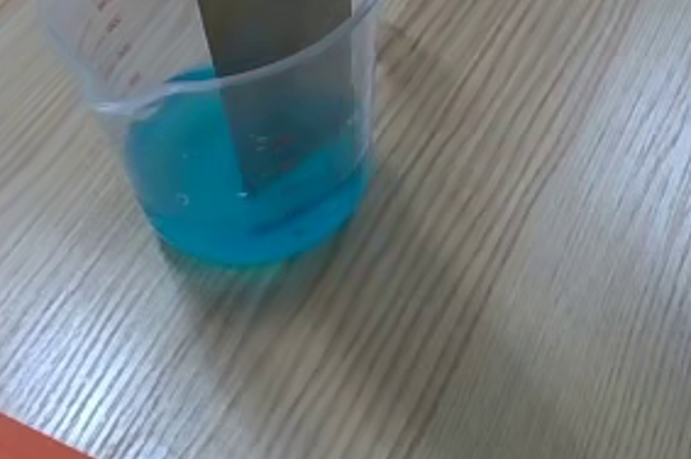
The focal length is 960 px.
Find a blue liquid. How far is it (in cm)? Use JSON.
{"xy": [196, 196], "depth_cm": 26.9}
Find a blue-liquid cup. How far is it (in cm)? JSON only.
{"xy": [255, 184], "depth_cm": 26.4}
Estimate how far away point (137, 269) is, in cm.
30.7
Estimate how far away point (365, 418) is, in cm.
26.2
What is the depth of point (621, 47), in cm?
33.4
